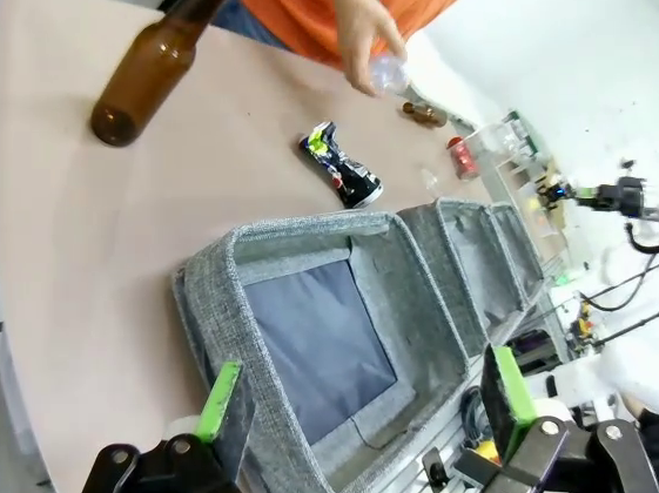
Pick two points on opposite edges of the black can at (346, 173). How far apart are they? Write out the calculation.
Real size ≈ 12.6 cm
Opposite edges: (311, 131), (370, 203)
Size in the image = √((370 - 311)² + (203 - 131)²) = 93 px
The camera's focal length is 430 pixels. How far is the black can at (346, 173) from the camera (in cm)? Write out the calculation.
Depth = focal length × real size / size in the image = 430 × 12.6 / 93 = 58.3 cm
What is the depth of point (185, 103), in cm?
46.2
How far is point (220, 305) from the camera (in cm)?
29.9
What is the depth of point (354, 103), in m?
0.776
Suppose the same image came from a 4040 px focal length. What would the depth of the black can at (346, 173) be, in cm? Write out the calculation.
Depth = focal length × real size / size in the image = 4040 × 12.6 / 93 = 547.4 cm
